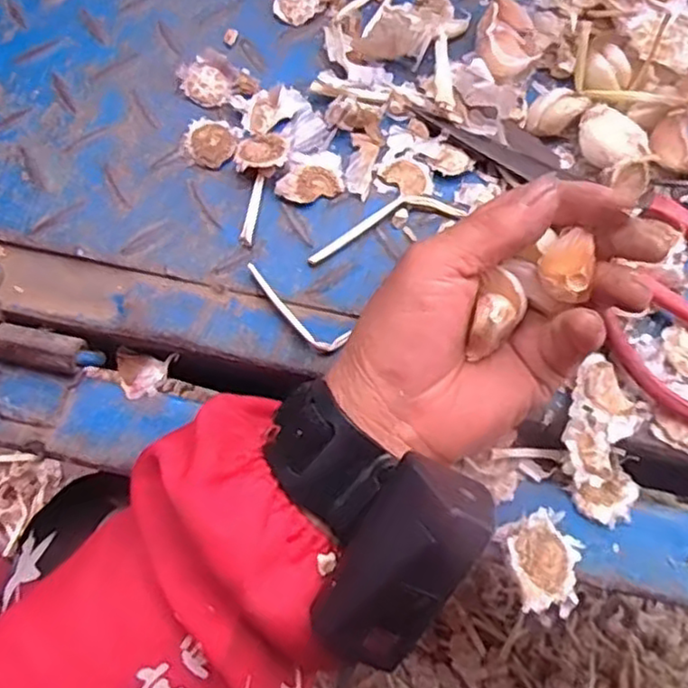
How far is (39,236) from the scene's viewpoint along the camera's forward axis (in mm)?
303

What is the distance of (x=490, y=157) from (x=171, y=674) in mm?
257

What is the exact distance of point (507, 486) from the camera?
12.34 inches

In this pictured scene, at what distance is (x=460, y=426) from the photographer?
10.24 inches

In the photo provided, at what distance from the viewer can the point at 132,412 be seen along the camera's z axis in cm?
31.3

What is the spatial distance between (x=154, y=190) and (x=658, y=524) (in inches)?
10.70

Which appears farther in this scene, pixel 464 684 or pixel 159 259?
pixel 464 684

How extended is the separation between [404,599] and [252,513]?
0.196 ft

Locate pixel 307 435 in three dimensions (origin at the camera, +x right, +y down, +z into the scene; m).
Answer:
(-0.015, 0.032, 0.254)

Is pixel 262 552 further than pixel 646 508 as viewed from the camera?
No

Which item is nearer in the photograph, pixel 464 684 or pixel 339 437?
pixel 339 437

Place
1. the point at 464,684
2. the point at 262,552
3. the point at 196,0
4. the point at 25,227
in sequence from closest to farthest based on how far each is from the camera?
1. the point at 262,552
2. the point at 25,227
3. the point at 196,0
4. the point at 464,684

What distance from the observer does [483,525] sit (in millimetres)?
218

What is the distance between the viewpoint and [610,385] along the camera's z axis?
11.85 inches

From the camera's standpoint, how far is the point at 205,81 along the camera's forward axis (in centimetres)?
31.8

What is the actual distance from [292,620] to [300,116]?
21.9cm

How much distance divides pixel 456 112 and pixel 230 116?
4.38 inches

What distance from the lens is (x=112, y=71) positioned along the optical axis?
32.6 centimetres

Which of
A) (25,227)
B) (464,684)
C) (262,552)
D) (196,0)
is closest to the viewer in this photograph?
(262,552)

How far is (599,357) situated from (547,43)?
158 mm

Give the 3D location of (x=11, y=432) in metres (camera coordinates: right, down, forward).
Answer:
(-0.155, 0.039, 0.308)

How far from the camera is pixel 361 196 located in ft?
1.03

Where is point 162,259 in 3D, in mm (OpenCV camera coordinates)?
(-86, -41, 306)
